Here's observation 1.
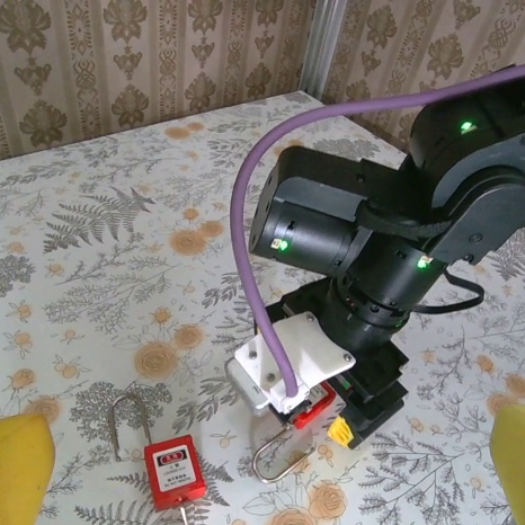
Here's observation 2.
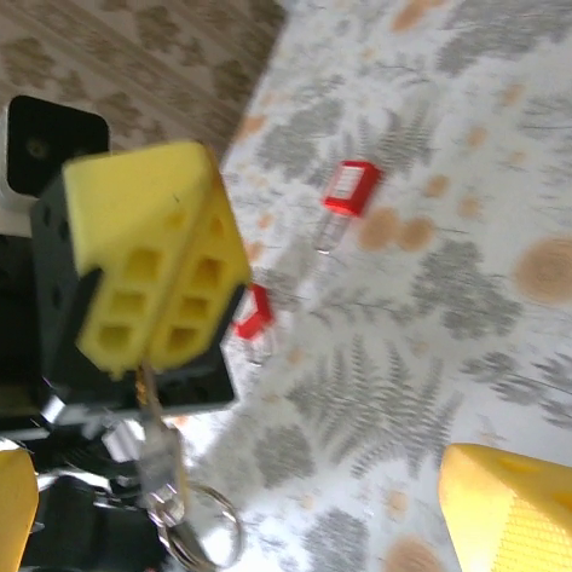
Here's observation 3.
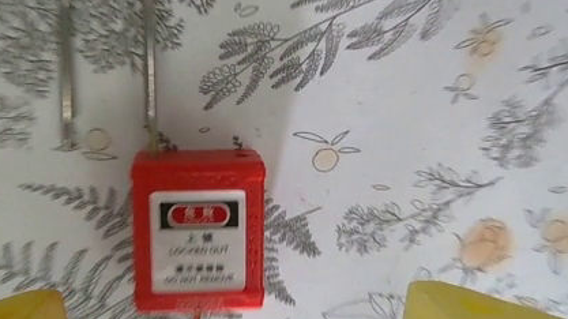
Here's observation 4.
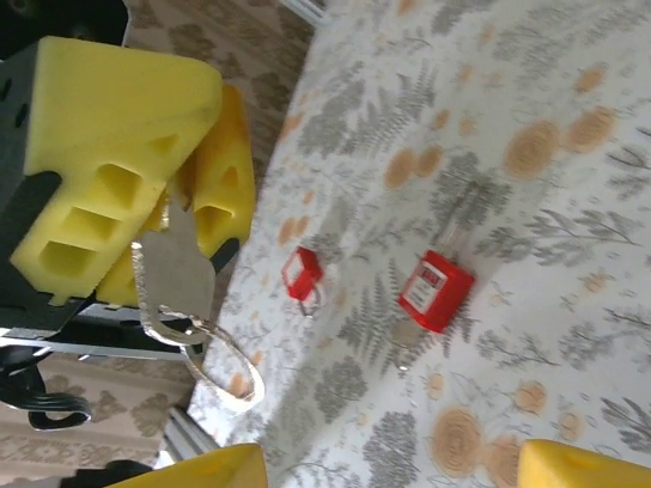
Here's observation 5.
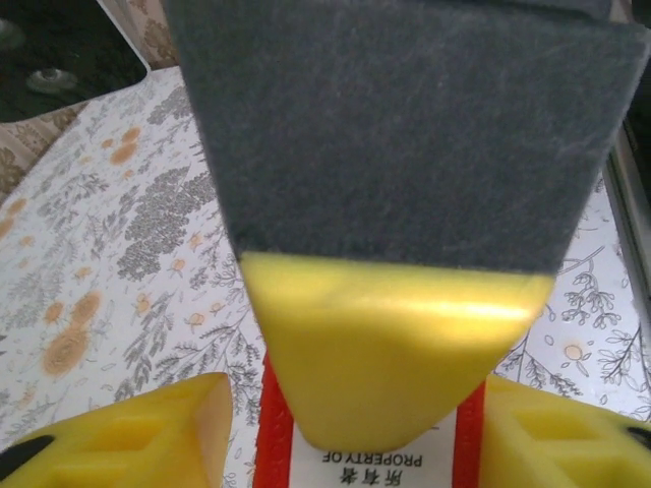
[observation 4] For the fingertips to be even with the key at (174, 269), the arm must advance 0.023 m.
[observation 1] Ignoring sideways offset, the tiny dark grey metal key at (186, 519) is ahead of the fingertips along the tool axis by 0.146 m.
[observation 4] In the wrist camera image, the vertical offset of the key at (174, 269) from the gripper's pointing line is 0.033 m up.
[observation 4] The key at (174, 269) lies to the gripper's left.
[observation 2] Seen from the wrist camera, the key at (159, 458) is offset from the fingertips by 0.021 m to the left.
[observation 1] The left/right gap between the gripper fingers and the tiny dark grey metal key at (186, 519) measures 0.061 m to the left.
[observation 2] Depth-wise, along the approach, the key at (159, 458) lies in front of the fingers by 0.026 m.
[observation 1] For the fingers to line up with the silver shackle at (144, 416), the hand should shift 0.105 m to the left.
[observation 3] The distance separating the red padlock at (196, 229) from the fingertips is 0.060 m.
